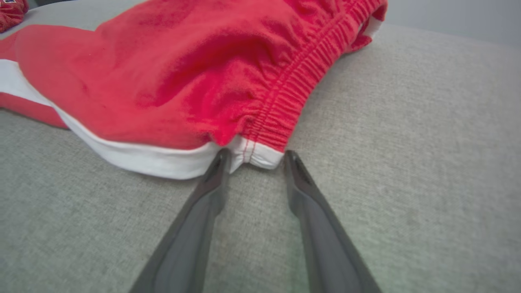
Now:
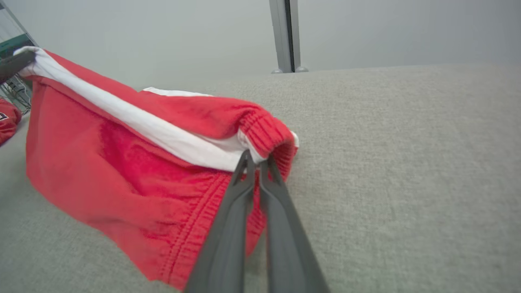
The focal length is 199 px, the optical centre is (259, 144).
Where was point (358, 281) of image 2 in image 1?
[424, 196]
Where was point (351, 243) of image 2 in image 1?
[417, 164]
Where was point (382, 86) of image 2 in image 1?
[443, 45]
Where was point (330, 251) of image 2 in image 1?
[396, 167]
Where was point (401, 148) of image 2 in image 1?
[464, 98]
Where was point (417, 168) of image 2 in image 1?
[480, 116]
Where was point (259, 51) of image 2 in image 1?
out of view
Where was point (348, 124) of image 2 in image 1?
[410, 67]
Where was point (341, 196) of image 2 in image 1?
[406, 124]
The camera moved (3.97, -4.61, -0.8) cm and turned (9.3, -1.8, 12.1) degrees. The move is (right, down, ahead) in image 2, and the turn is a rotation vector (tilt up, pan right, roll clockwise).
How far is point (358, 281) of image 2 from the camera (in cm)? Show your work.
Match in image 1: (424, 196)
Lens distortion: too large to triangulate
Estimated depth ~ 9.6 cm
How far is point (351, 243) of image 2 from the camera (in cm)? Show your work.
Match in image 1: (417, 164)
Lens distortion: small
Corrected for the turn = (417, 164) rotated by (-9.3, 1.8, -12.1) degrees = (434, 162)
Shift in x = 434 - 351 = 83 px
Pixels from centre = 434 - 259 = 175 px
Depth = (focal length * move right - pixels from centre * move ahead) / shift = (199 * 3.97 - 175 * (-0.8)) / 83 = (790.03 - (-140)) / 83 = 930.03 / 83 = 11.2 cm
